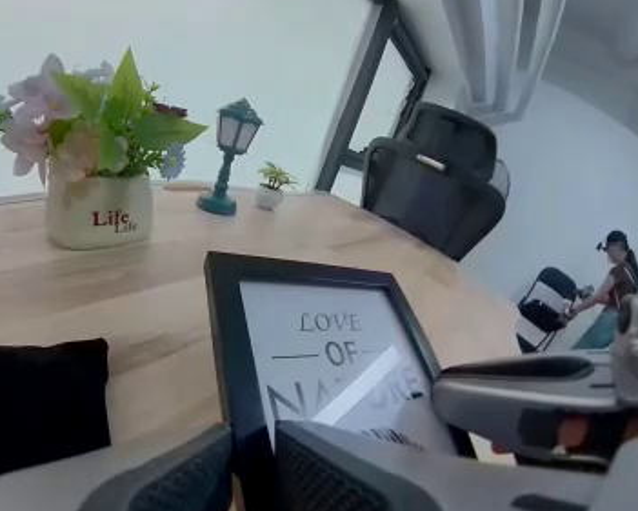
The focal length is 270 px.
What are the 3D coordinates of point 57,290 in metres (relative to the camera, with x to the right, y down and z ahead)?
(-0.210, 0.024, 0.157)

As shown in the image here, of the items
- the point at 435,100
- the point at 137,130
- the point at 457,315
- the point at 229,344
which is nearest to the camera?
the point at 229,344

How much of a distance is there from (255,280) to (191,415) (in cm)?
9.2

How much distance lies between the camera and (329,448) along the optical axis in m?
0.077

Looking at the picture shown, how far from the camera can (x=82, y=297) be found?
165 mm

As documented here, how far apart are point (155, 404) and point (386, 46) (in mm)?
1729

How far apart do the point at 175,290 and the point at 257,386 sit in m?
0.158

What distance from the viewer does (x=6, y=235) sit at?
0.171 m

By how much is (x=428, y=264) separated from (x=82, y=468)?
74.4 centimetres

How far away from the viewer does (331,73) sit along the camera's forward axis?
1234 mm

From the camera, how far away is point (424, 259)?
2.421 ft

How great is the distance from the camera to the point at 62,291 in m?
0.158

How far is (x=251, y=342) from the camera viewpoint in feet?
0.413

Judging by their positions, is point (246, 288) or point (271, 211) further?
point (271, 211)

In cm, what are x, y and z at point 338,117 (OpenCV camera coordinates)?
(12.6, -72.4, 140.6)

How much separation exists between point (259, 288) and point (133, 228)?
0.202 m

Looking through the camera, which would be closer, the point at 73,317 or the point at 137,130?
the point at 73,317

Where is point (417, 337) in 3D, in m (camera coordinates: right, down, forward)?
(0.068, 0.053, 0.182)

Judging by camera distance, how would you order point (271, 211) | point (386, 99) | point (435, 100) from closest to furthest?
point (271, 211), point (386, 99), point (435, 100)

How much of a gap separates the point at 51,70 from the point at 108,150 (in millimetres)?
80

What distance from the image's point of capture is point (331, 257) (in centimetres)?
46.3

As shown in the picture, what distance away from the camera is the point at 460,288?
2.132 feet

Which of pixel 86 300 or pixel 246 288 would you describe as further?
pixel 86 300
